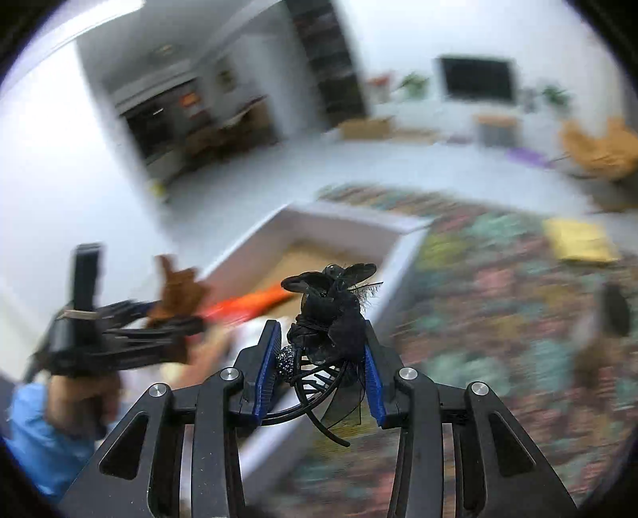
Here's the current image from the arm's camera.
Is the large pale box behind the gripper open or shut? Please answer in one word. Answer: Open
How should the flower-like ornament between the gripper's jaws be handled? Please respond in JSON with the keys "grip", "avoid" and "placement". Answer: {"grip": "light, steady pressure on the sturdier central part", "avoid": "crushing the petals or snagging the thin loops and sheer fabric", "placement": "lower it gently before opening the jaws"}
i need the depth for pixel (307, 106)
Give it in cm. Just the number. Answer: 312
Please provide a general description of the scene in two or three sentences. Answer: In the foreground, a dark gripper holds a black, flower-like ornament between its two blue-padded jaws. Behind it are a pale open box with assorted items, a multicoloured patterned floor covering, and, at the left, a hand in a blue sleeve gripping a second dark device. The blurred background shows a bright room with white walls, a pale floor, a dark screen and some green plants.
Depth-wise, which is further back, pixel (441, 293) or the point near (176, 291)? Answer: pixel (441, 293)
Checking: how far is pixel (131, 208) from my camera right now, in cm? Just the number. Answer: 142
